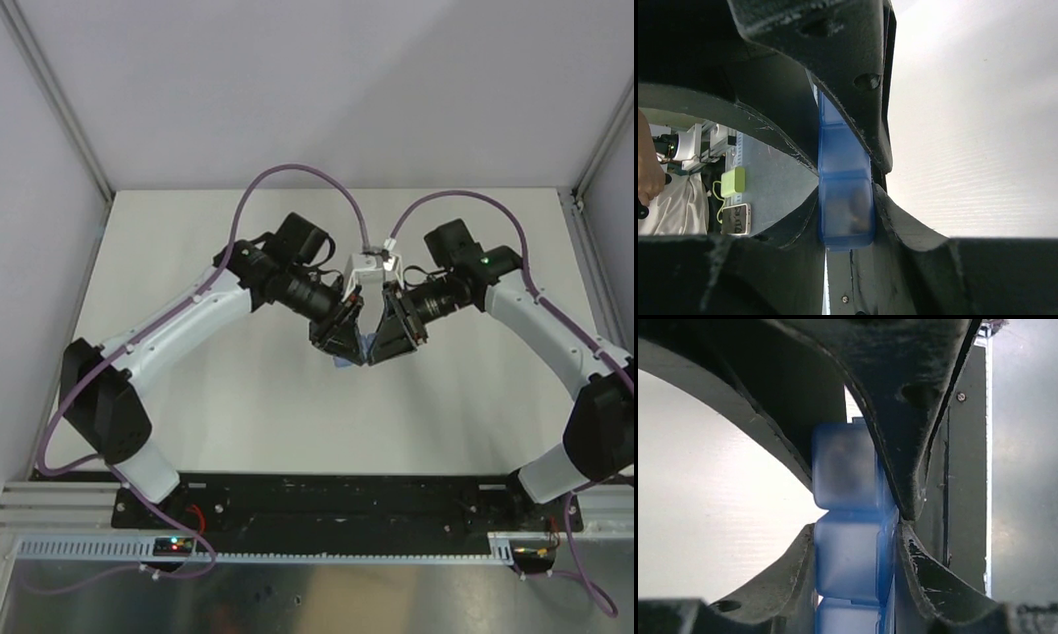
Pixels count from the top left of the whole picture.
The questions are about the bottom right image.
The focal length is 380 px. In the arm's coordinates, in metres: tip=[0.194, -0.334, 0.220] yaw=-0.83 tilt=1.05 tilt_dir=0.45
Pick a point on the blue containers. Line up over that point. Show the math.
Blue containers: at (853, 553)
Going straight down, the gripper lands at: (860, 533)
Gap right in the image ≈ -0.017 m
Gap up in the image ≈ -0.005 m
Image right, in the arm's axes = (cos(yaw), sin(yaw)) = (cos(-0.83), sin(-0.83)) = (0.675, -0.738)
Image up, in the arm's axes = (-sin(yaw), cos(yaw)) = (0.738, 0.675)
Move = gap right * image right + gap up * image up = -0.017 * (0.675, -0.738) + (-0.005) * (0.738, 0.675) = (-0.015, 0.009) m
New position = tip + move = (0.194, -0.334) + (-0.015, 0.009) = (0.179, -0.325) m
Length of the move = sqrt((-0.015)^2 + 0.009^2) = 0.017 m
Lined up already (within 0.02 m)? 0.017 < 0.02, so yes
